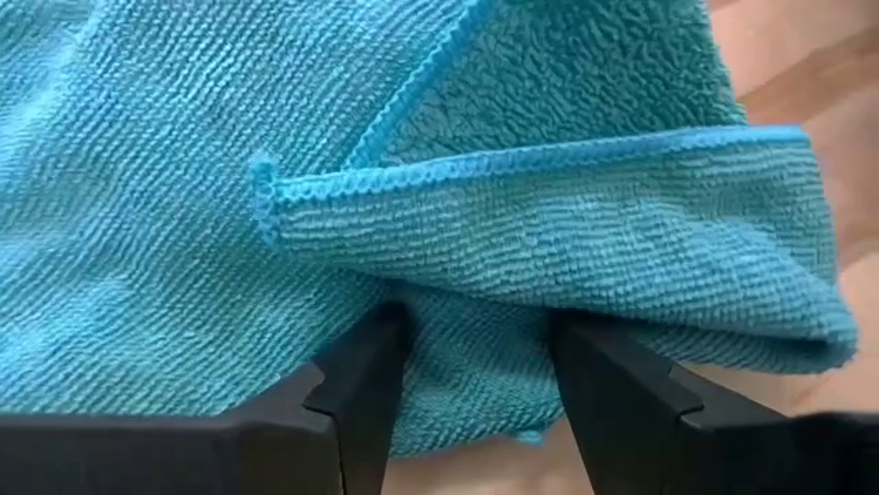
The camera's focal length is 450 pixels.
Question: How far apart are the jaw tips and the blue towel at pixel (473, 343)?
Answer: 0.9 cm

